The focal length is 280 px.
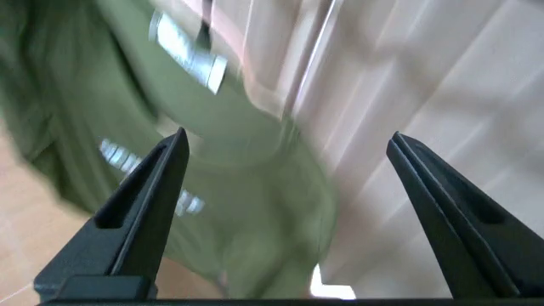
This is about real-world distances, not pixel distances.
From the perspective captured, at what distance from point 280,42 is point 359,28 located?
19.5 centimetres

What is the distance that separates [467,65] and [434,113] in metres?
0.110

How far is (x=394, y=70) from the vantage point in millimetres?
566

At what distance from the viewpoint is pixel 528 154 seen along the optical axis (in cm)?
50.2

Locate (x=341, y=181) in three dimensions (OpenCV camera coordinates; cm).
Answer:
(21.3, 8.6, 82.8)

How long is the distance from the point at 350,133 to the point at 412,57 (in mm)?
232

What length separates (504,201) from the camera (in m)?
0.569

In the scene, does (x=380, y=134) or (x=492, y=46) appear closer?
(x=492, y=46)

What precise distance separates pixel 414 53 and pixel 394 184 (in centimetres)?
33.7

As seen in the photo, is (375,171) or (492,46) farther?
(375,171)

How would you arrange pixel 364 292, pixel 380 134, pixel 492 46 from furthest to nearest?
pixel 364 292 → pixel 380 134 → pixel 492 46

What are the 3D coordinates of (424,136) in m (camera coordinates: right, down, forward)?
(0.342, -0.037, 0.608)

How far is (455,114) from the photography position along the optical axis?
0.548m

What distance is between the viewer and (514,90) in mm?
470

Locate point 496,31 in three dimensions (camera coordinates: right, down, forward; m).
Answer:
(0.370, -0.198, 0.444)

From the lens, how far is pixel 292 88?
777 mm

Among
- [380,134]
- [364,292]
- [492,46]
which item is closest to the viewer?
[492,46]

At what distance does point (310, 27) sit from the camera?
65.0 cm

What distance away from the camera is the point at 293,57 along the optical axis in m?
0.703

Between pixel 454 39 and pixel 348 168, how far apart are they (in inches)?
15.75

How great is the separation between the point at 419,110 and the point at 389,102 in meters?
0.063

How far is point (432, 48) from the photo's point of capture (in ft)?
1.658
